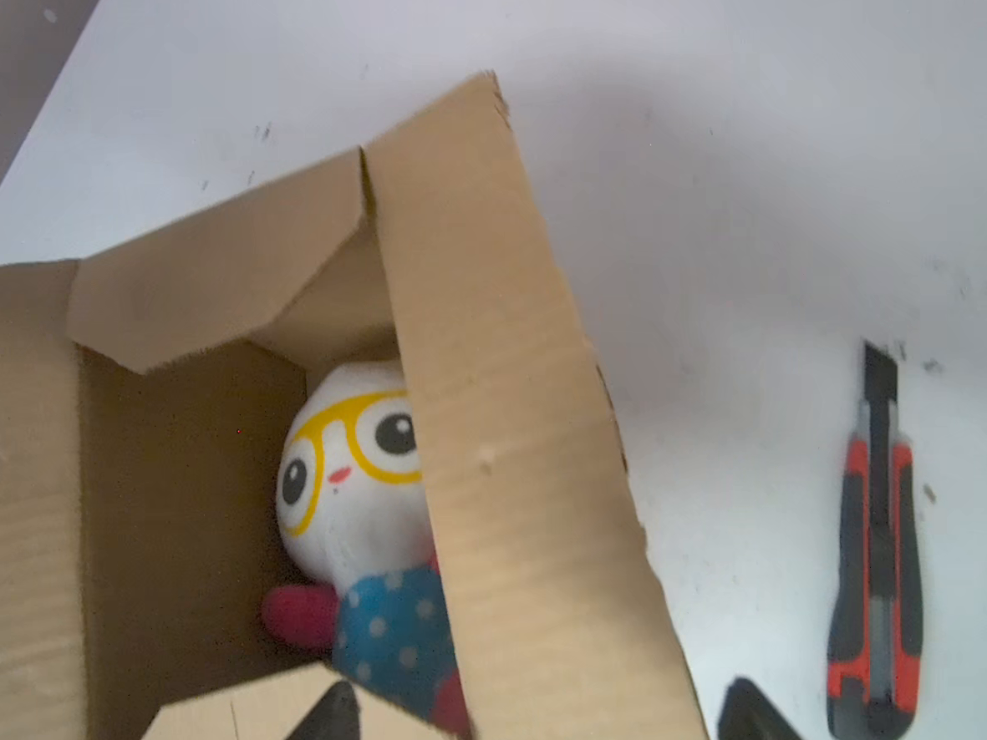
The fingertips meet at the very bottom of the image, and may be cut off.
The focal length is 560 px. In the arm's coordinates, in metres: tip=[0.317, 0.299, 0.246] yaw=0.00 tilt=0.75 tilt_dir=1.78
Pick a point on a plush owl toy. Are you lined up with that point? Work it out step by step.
Plush owl toy: at (353, 507)
Spot straight below the gripper: (582, 646)
Error right in the image: about -0.115 m
Error up in the image: about 0.042 m
Image right, in the arm's axes = (cos(yaw), sin(yaw)) = (cos(0.00), sin(0.00)) = (1.000, 0.000)
Image up, in the arm's axes = (-sin(yaw), cos(yaw)) = (0.000, 1.000)
Move = error right * image right + error up * image up = -0.115 * (1.000, 0.000) + 0.042 * (0.000, 1.000) = (-0.115, 0.042) m
Goal = tip + move = (0.317, 0.299) + (-0.115, 0.042) = (0.202, 0.341) m
Length of the move = sqrt((-0.115)^2 + 0.042^2) = 0.122 m
Lined up (within 0.02 m)? 0.122 >= 0.02, so no
